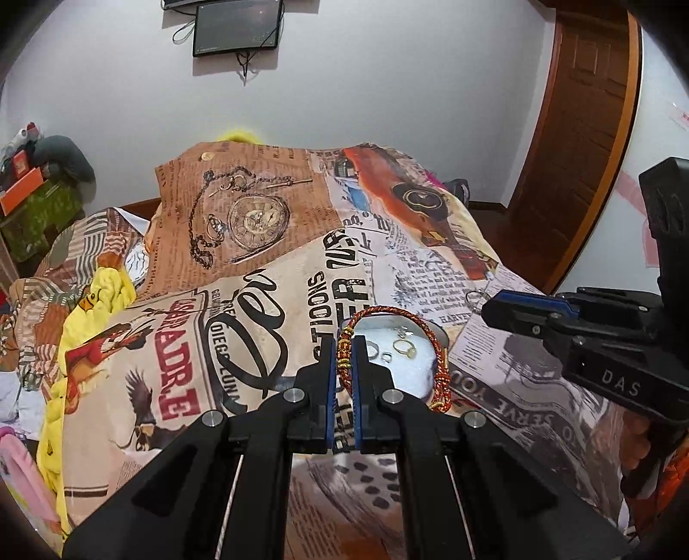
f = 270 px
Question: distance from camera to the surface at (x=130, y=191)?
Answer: The depth is 106.5 cm.

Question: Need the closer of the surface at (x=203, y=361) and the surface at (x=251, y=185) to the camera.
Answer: Should be the surface at (x=203, y=361).

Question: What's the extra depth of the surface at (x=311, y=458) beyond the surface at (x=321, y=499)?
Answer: 3.6 cm more distance.

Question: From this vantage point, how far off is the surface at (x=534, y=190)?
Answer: I'd say 159.6 cm.

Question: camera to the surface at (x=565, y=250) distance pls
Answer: Depth: 139.8 cm.

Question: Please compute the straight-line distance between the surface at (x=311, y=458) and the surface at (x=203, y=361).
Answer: I get 13.1 cm.

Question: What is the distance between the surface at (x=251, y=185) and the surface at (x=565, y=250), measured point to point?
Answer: I'd say 198.0 cm.

